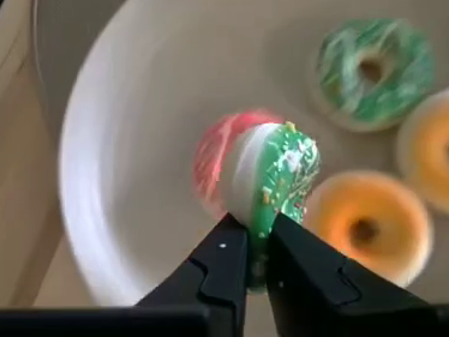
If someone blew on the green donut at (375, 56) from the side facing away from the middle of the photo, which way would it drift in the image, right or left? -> Left.
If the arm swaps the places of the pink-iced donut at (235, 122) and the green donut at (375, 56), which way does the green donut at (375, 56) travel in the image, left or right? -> Left.
